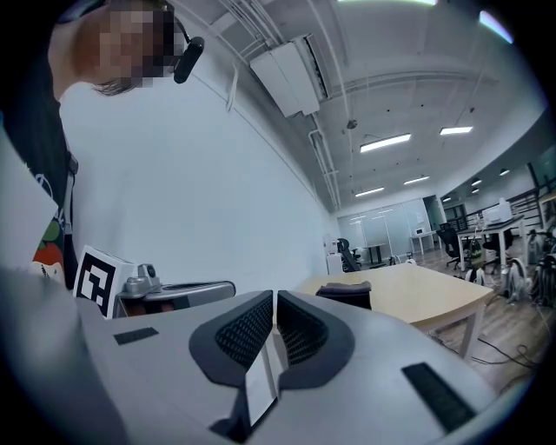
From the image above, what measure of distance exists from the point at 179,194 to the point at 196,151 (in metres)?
0.246

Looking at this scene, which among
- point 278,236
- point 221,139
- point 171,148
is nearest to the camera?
point 171,148

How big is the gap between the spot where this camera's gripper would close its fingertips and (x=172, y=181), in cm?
53.6

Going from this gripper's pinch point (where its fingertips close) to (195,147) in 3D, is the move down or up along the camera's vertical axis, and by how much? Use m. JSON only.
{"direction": "up", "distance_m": 0.420}

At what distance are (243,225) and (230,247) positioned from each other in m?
0.157

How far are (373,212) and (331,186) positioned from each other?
7.716 feet

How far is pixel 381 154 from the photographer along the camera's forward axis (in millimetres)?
3096

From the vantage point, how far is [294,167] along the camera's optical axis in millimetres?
1967

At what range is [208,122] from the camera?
0.596 metres

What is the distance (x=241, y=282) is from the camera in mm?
591

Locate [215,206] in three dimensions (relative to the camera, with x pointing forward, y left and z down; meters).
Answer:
(0.571, 0.287, -0.082)

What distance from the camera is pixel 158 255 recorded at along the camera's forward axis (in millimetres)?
322

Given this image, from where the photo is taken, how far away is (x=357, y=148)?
2.909m

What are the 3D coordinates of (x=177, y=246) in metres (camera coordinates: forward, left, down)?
(0.386, 0.345, 0.077)

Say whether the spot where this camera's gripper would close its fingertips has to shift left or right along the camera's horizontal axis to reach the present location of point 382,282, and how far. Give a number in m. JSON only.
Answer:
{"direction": "right", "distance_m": 0.654}

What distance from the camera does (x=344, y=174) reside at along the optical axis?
4141mm

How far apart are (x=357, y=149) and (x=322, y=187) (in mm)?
1528

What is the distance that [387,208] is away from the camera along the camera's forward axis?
4.005m

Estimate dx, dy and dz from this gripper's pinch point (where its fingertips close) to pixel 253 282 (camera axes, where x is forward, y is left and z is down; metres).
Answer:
(0.556, 0.125, 0.257)

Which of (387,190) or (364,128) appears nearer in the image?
(364,128)

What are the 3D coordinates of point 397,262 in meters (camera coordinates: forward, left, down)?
(2.466, -2.898, 0.920)

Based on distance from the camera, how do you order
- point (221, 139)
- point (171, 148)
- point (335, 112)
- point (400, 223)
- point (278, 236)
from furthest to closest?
point (400, 223) > point (335, 112) > point (278, 236) > point (221, 139) > point (171, 148)

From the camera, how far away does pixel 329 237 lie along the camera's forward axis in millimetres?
2506

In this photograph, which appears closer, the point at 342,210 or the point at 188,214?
the point at 188,214

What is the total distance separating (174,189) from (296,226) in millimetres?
1178

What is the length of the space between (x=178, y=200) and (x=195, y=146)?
11.84 inches

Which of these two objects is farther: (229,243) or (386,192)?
(386,192)
